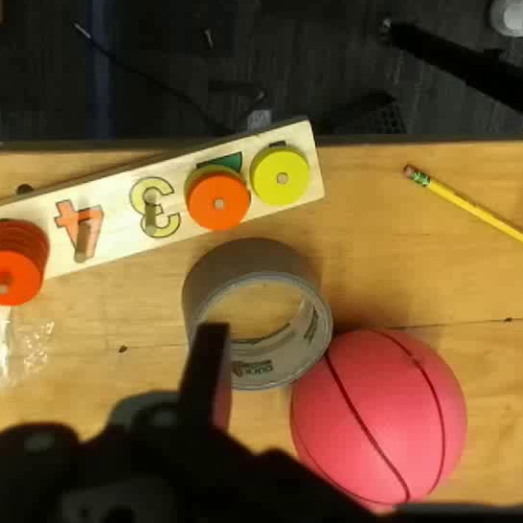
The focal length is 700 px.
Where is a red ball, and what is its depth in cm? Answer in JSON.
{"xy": [380, 408], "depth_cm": 43.7}
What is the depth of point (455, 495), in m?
0.625
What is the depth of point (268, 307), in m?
0.495
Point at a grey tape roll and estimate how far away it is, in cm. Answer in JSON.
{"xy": [273, 357], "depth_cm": 48.8}
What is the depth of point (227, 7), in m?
1.185
